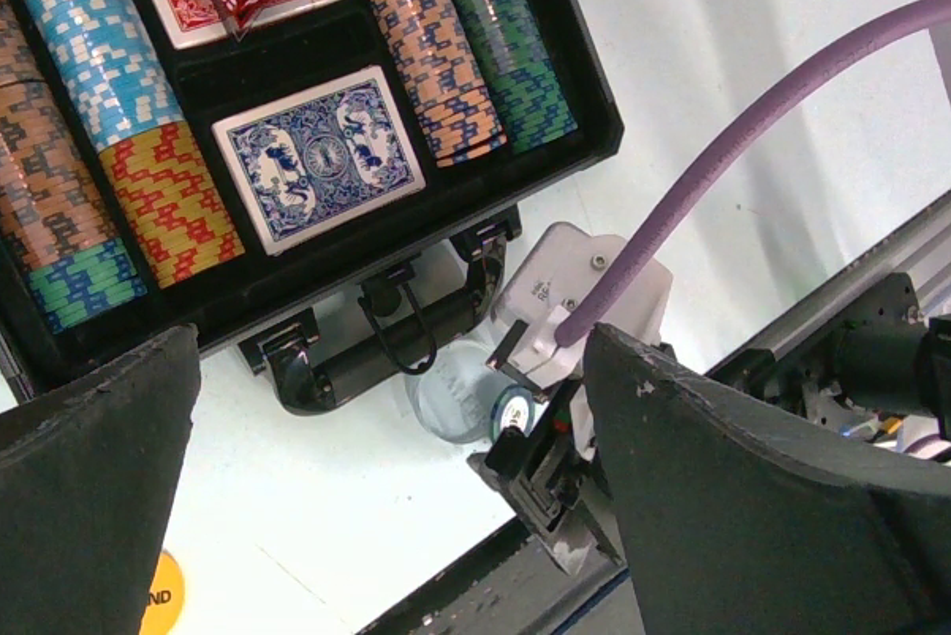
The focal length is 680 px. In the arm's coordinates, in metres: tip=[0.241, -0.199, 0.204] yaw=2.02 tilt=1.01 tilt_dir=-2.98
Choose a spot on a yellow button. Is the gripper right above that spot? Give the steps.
Yellow button: at (174, 583)
Going straight down, the gripper lands at: (245, 325)
Gap right in the picture ≈ -0.021 m
Gap up in the picture ≈ -0.120 m
Picture right, in the arm's axes = (cos(yaw), sin(yaw)) = (cos(2.02), sin(2.02)) = (-0.434, 0.901)
Picture up, in the arm's axes = (-sin(yaw), cos(yaw)) = (-0.901, -0.434)
Move = gap right × picture right + gap up × picture up = -0.021 × (-0.434, 0.901) + (-0.120) × (-0.901, -0.434) = (0.117, 0.033) m
Target = tip + move = (0.241, -0.199) + (0.117, 0.033) = (0.358, -0.166) m
Length of the move = √(0.117² + 0.033²) = 0.122 m
Lined up (within 0.02 m)? 0.122 ≥ 0.02, so no
